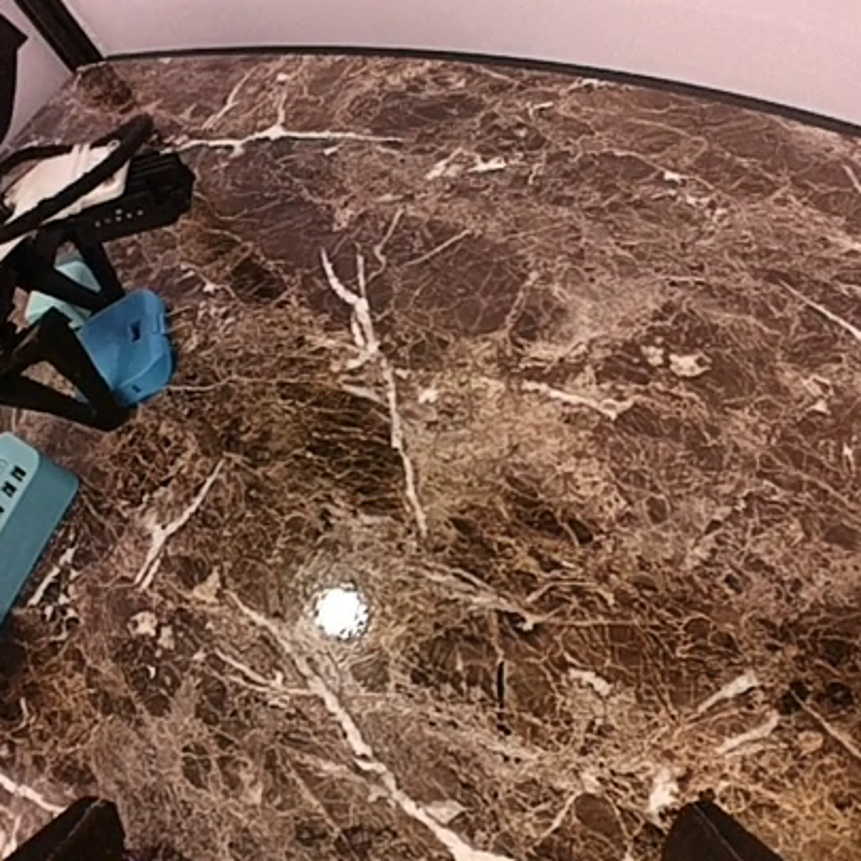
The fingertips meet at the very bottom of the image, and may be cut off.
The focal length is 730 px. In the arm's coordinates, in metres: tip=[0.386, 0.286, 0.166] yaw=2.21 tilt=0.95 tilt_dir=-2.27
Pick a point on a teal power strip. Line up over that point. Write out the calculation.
Teal power strip: at (15, 502)
Going straight down, the gripper lands at: (539, 826)
Gap right in the picture ≈ -0.237 m
Gap up in the picture ≈ 0.140 m
Picture right, in the arm's axes = (cos(yaw), sin(yaw)) = (cos(2.21), sin(2.21)) = (-0.597, 0.803)
Picture up, in the arm's axes = (-sin(yaw), cos(yaw)) = (-0.803, -0.597)
Move = gap right * picture right + gap up * picture up = -0.237 * (-0.597, 0.803) + 0.140 * (-0.803, -0.597) = (0.029, -0.274) m
Target = tip + move = (0.386, 0.286) + (0.029, -0.274) = (0.415, 0.012) m
Length of the move = sqrt(0.029^2 + (-0.274)^2) = 0.276 m
Already lined up (within 0.02 m)? 0.276 >= 0.02, so no
